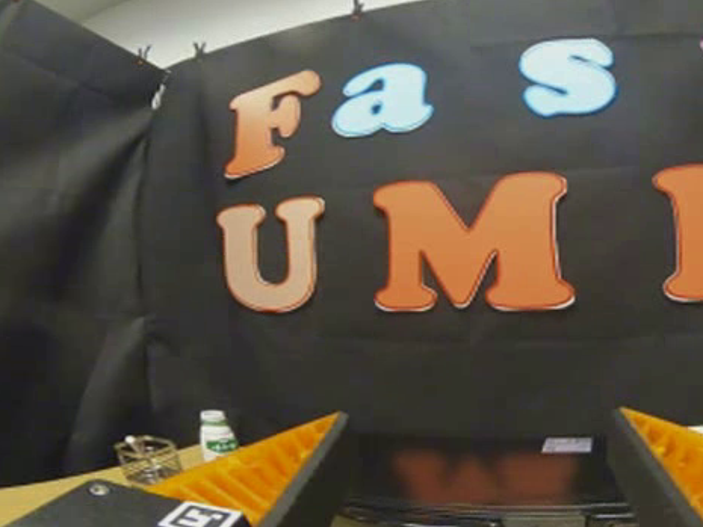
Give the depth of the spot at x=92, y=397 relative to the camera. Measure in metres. The distance between the lens and the spot at x=92, y=397 is 1.262 metres.
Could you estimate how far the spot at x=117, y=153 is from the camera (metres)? The z-distance from the camera to the spot at x=117, y=153 is 1.437 metres.
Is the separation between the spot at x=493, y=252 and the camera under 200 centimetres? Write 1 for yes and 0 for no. 1
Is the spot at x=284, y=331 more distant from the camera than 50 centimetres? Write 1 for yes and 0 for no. 1
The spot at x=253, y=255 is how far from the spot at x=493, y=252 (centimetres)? A straight line from the spot at x=493, y=252 to the spot at x=253, y=255 would be 63.4 centimetres long.
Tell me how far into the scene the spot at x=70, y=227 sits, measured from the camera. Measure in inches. The camera sees the spot at x=70, y=227 at a depth of 49.6 inches.
